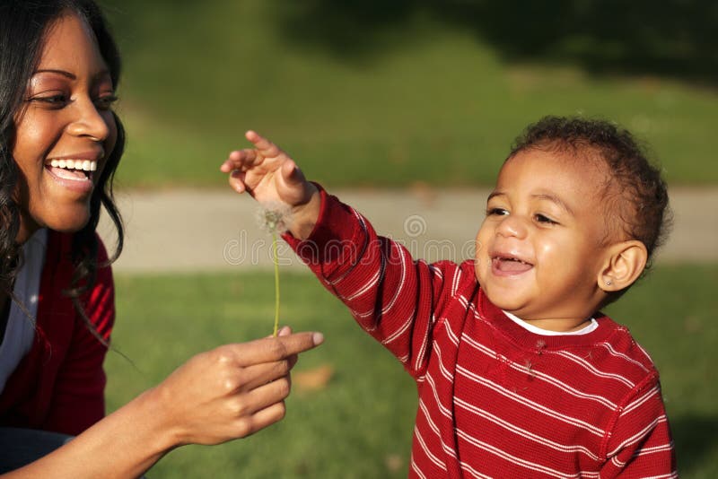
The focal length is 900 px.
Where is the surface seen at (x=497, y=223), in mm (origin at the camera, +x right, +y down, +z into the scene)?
(357, -40, 2305)

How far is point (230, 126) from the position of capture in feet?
38.5

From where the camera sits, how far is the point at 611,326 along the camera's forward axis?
2359 millimetres

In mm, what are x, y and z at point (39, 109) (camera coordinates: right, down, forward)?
(-832, -338, 2334)

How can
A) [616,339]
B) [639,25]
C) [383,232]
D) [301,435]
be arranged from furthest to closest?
[639,25], [383,232], [301,435], [616,339]

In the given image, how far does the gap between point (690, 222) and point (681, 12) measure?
1079 centimetres

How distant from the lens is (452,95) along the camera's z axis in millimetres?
13875

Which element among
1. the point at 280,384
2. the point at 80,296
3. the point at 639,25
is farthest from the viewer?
the point at 639,25

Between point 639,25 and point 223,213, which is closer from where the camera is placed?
point 223,213

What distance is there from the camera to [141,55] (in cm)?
1488

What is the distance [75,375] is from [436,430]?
4.18 ft

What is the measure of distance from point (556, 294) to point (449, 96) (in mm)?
11849

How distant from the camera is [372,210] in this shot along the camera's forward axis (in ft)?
24.2

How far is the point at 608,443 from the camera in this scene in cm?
216

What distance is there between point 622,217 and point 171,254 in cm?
466

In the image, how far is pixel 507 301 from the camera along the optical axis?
88.4 inches

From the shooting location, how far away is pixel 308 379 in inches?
174

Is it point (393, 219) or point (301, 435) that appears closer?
point (301, 435)

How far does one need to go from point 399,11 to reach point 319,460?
1493 centimetres

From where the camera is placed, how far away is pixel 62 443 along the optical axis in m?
2.62

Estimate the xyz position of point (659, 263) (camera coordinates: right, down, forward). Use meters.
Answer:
(2.13, 0.17, 6.37)

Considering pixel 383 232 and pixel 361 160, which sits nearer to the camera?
pixel 383 232

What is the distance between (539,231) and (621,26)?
14770mm
